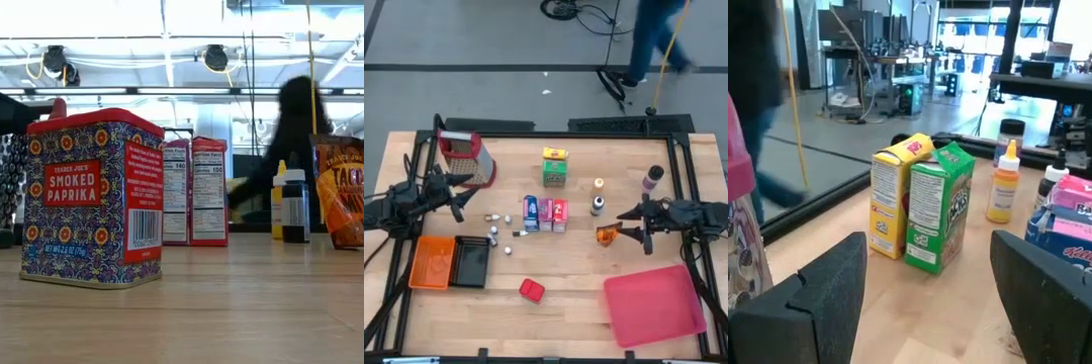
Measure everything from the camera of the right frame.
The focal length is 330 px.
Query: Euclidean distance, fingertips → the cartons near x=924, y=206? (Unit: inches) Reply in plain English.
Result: The fingertips are 8.8 inches from the cartons near x=924, y=206.
